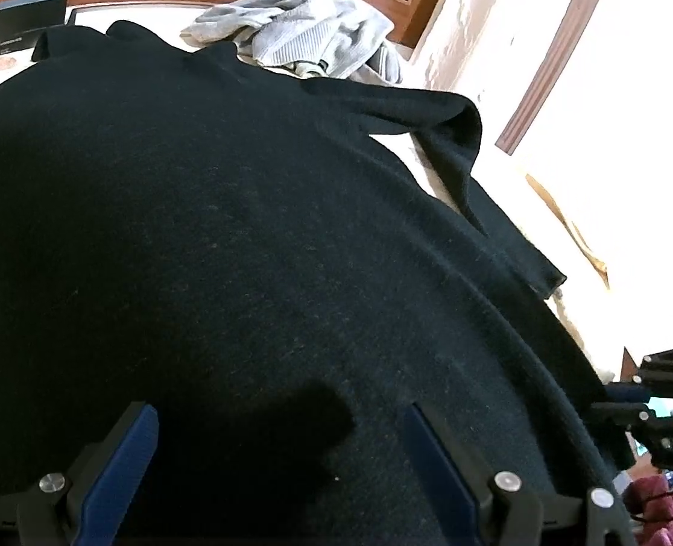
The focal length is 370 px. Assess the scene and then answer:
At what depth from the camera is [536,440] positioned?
154 mm

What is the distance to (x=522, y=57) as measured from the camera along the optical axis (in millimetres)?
766

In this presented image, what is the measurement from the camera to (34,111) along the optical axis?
176 millimetres

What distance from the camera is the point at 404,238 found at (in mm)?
219

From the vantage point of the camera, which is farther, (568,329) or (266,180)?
(568,329)

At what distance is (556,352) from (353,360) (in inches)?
5.89

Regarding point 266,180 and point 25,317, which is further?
point 266,180

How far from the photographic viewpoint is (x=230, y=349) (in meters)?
0.129

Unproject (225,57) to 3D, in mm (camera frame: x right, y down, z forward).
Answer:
(-108, -232, 331)

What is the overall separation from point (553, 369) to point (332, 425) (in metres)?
0.157

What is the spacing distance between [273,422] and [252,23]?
0.446m

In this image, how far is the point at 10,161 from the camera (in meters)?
0.143

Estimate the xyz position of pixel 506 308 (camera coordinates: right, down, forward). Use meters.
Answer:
(0.109, 0.020, 0.217)

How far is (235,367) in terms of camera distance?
12.5 cm

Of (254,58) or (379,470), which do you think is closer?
(379,470)

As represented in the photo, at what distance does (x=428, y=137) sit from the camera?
0.371 meters

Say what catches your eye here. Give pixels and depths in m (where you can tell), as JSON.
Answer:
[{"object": "dark box", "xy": [31, 20]}, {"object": "crumpled grey garment", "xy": [306, 29], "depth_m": 0.399}, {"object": "black sweater", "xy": [197, 234], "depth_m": 0.160}]

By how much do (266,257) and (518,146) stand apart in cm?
232.0
